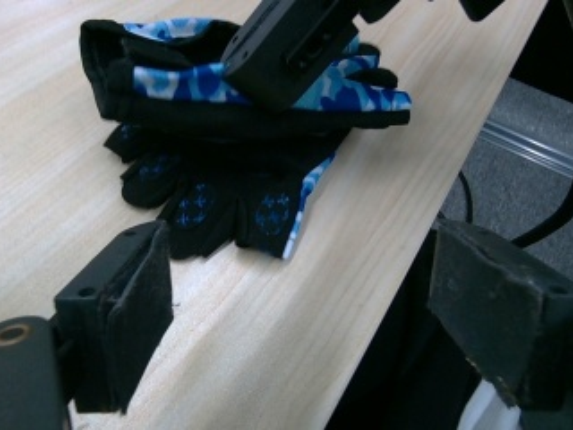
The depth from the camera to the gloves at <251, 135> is 0.143 m.
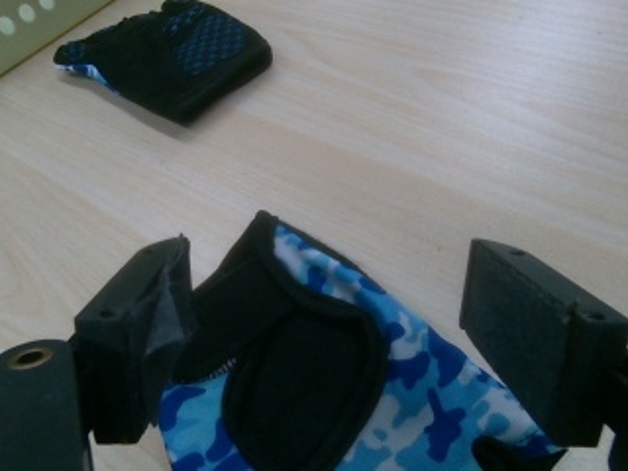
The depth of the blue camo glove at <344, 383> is 0.129 m.
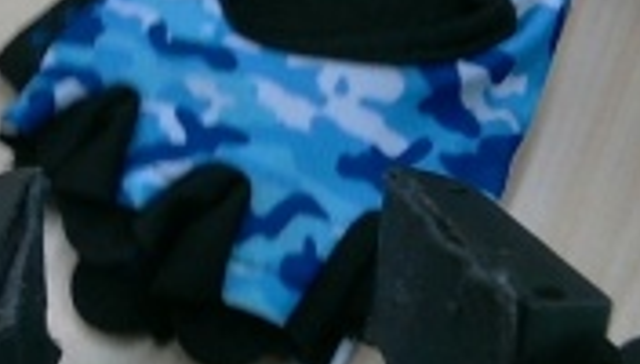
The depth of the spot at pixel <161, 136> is 0.137 m.
